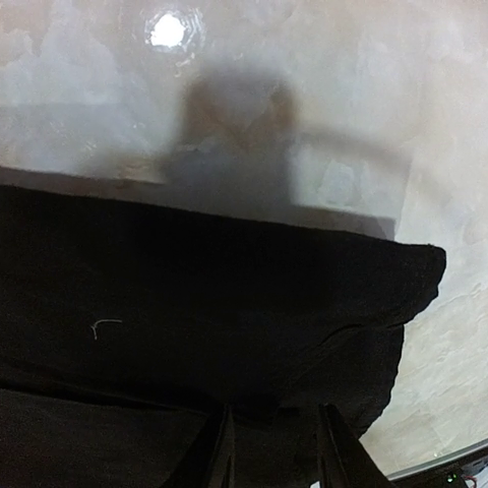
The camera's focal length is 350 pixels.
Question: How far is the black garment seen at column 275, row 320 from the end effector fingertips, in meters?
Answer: I estimate 0.038 meters.

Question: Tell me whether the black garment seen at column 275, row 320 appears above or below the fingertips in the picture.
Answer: In the picture, the black garment seen at column 275, row 320 is above the fingertips.

